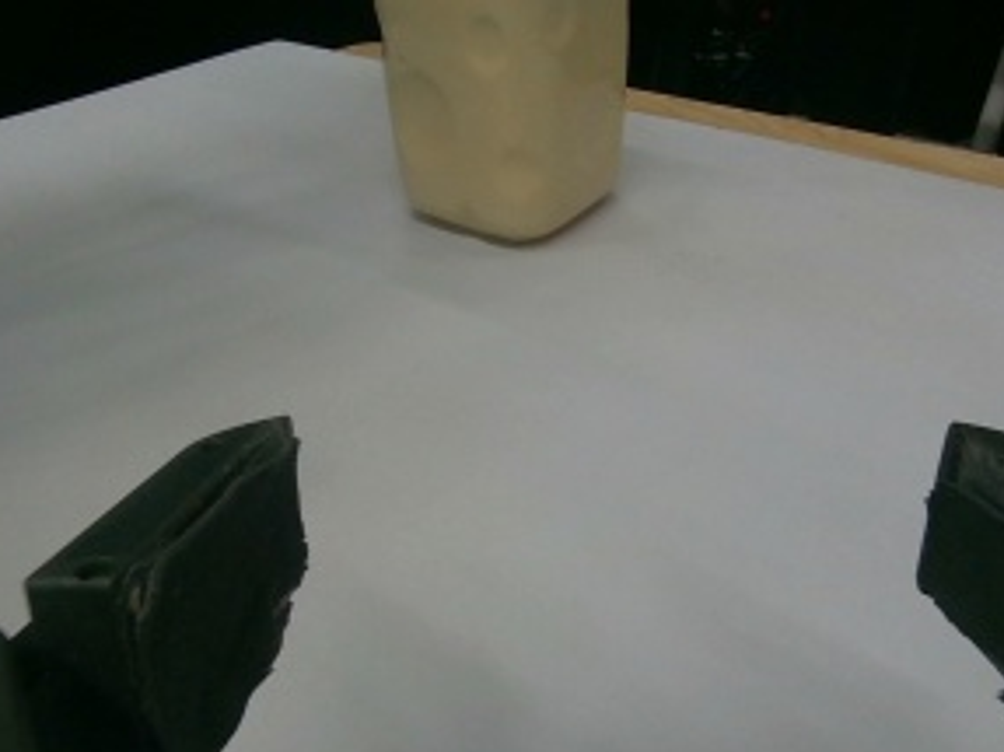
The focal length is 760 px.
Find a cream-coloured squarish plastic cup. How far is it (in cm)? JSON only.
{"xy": [505, 68], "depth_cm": 27.5}
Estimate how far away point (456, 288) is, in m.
0.303
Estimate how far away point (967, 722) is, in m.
0.159
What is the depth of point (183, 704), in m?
0.066
